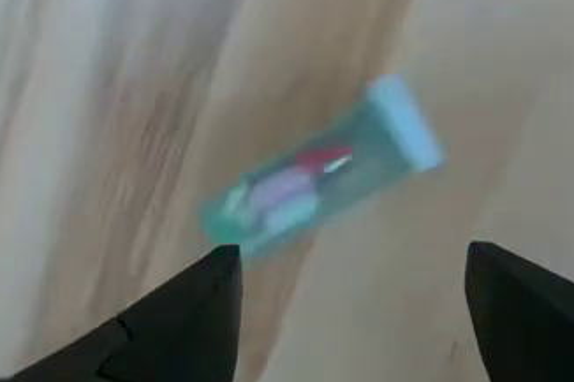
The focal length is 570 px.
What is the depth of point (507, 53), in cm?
16.1
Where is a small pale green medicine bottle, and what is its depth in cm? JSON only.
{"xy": [314, 183], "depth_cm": 16.8}
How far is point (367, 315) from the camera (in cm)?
17.8
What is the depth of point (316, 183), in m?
0.17
